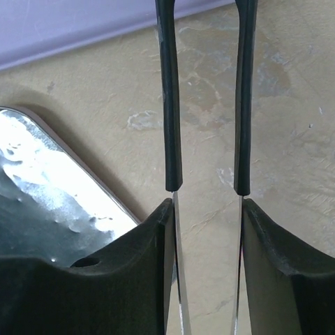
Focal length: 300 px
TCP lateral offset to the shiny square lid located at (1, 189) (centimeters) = left by 14.5
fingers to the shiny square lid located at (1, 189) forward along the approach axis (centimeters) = 4.0
